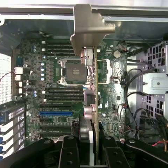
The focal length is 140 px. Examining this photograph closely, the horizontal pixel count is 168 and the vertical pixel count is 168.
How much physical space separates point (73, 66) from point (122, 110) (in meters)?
0.184

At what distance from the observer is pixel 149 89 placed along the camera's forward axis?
0.314 metres

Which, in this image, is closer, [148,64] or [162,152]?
[162,152]

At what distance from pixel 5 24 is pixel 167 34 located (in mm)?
347

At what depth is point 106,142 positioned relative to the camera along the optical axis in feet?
0.328

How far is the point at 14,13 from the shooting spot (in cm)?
23.1

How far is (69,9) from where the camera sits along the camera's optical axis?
0.231 m

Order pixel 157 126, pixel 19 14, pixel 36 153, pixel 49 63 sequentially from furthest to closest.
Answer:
pixel 49 63 → pixel 157 126 → pixel 19 14 → pixel 36 153

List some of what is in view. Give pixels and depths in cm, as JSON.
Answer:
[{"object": "motherboard", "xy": [53, 66], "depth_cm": 38.1}, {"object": "gpu", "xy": [94, 101], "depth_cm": 12.8}, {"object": "CPU socket", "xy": [73, 71], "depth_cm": 38.2}]

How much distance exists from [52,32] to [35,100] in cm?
18.8

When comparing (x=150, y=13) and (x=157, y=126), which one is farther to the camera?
(x=157, y=126)

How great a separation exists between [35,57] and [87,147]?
1.081 ft

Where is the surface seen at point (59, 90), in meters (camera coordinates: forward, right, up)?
(0.383, -0.069, -0.019)

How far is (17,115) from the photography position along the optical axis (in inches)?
13.23

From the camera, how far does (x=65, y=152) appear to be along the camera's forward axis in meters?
0.084

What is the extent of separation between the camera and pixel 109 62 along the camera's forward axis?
13.31 inches

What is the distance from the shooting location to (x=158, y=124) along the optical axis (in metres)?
0.320

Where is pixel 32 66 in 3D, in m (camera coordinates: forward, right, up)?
(0.380, -0.143, 0.049)
